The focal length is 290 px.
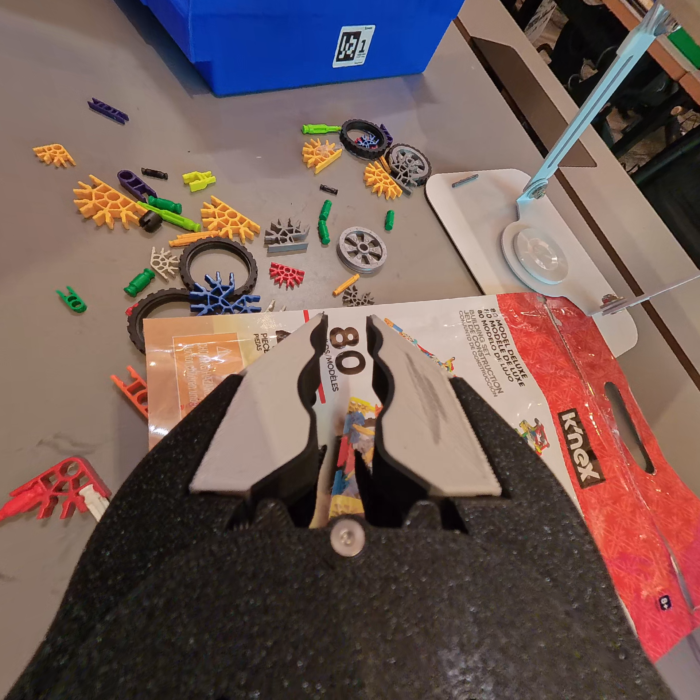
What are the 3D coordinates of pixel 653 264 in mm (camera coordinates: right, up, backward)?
(377, 107, -365)

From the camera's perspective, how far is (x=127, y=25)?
9.26 inches

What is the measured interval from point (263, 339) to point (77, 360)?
0.295 feet

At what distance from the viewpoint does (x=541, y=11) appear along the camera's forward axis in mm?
1855

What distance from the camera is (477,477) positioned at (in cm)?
6.6

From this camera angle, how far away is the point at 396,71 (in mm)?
326

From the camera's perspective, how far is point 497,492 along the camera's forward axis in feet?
0.207

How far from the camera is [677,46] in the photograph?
1.131 meters

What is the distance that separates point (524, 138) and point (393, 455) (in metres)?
0.479

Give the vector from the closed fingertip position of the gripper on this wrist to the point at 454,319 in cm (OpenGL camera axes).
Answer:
(7.9, 0.8, -7.2)

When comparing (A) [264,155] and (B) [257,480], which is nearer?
(B) [257,480]

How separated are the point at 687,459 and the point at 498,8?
74.9 centimetres

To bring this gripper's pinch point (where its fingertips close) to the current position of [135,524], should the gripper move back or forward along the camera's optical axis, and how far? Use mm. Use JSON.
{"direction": "back", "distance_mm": 96}

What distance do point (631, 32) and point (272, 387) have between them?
0.974 ft

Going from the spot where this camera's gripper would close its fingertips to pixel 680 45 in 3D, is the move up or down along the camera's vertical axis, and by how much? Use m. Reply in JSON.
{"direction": "up", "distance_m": 1.153}

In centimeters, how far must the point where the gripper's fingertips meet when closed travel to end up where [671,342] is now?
38.1

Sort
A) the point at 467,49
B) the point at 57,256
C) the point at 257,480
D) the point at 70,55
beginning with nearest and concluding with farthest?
the point at 257,480 → the point at 57,256 → the point at 70,55 → the point at 467,49

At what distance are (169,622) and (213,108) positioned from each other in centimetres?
31.1

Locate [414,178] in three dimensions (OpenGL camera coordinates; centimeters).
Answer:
(5.8, 15.5, -26.5)

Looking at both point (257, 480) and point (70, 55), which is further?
point (70, 55)

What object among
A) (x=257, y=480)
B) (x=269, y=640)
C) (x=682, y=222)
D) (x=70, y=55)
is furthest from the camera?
(x=682, y=222)

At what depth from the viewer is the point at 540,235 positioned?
0.953ft

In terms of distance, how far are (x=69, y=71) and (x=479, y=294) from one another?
0.342 m

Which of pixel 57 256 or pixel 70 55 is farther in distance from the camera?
pixel 70 55

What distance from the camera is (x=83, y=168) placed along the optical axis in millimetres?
183

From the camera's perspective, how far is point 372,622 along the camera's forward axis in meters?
0.042

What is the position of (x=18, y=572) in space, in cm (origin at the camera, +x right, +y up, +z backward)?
(-13.0, -8.7, -11.5)
